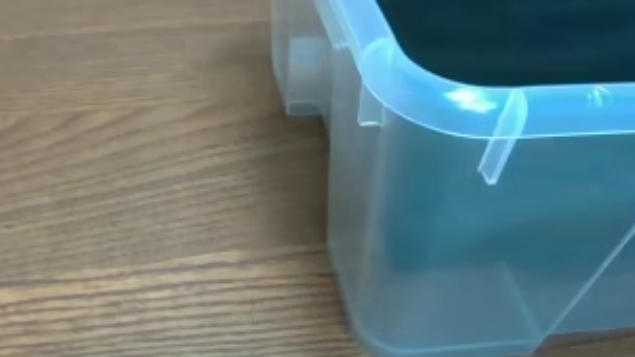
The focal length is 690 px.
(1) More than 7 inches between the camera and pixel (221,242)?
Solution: yes
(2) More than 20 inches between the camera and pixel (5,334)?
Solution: no
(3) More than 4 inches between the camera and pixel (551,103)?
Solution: yes
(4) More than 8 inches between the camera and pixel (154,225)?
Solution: yes
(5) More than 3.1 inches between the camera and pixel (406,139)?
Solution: yes
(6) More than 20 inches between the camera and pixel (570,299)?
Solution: no
